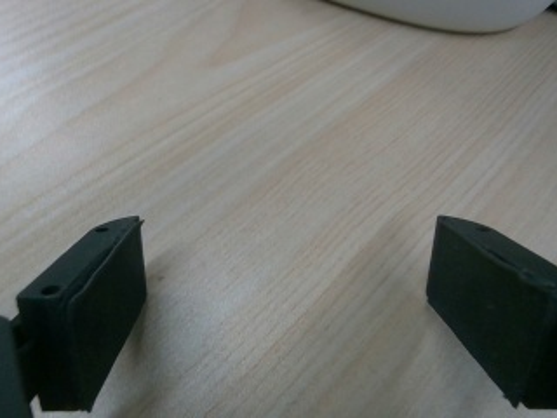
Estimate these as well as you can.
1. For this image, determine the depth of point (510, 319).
71 mm
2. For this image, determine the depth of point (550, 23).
190 mm
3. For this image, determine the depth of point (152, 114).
136 mm
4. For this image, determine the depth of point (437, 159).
140 mm
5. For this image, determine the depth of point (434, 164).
138 mm
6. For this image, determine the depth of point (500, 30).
176 mm
